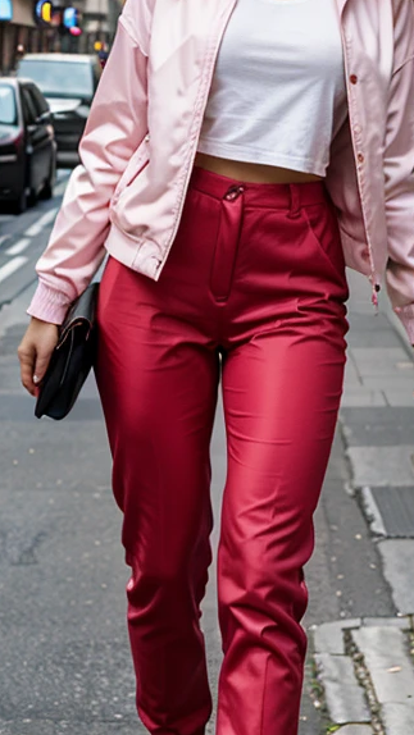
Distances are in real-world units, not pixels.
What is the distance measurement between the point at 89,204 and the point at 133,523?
58cm

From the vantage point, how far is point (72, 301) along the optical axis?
332cm

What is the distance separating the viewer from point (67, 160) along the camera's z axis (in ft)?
101

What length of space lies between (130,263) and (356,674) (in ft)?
7.03

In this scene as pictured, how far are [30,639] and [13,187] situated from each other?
54.9 ft

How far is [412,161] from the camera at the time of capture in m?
3.27

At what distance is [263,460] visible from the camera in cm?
305

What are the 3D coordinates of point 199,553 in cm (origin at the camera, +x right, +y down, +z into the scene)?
(-1, 34, 331)

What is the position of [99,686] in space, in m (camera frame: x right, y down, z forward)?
(-0.28, 0.84, 4.80)

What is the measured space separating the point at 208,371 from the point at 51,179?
2177cm

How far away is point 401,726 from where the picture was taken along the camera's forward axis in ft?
14.7

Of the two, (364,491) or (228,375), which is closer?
(228,375)

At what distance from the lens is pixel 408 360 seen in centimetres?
1055

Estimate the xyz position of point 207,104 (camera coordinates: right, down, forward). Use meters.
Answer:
(0.00, -0.45, 3.12)

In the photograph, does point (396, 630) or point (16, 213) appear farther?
point (16, 213)

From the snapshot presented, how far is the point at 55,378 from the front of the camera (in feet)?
10.6

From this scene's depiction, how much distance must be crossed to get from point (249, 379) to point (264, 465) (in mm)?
161

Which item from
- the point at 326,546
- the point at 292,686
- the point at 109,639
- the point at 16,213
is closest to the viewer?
the point at 292,686

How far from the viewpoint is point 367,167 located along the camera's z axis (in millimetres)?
3158

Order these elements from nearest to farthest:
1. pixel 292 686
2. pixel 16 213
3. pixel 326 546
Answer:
pixel 292 686 < pixel 326 546 < pixel 16 213

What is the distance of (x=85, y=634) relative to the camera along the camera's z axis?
17.3ft

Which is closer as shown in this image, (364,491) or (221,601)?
(221,601)

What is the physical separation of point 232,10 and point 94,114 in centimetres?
35
